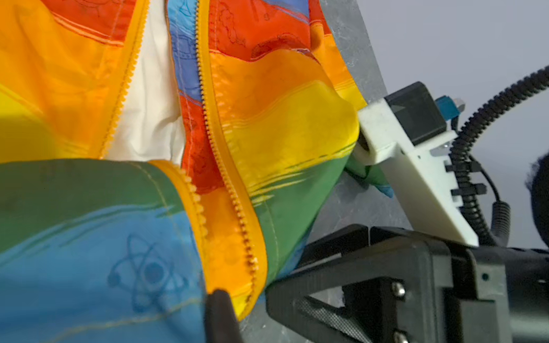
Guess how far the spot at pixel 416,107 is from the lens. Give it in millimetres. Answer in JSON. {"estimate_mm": 213}
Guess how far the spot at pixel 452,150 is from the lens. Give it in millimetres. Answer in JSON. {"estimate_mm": 206}
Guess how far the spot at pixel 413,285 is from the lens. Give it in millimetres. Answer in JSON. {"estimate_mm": 176}
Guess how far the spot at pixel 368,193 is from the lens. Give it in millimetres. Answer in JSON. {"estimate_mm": 441}
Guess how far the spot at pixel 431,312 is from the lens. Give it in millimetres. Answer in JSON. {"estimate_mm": 176}
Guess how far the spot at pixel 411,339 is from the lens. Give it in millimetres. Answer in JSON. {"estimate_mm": 177}
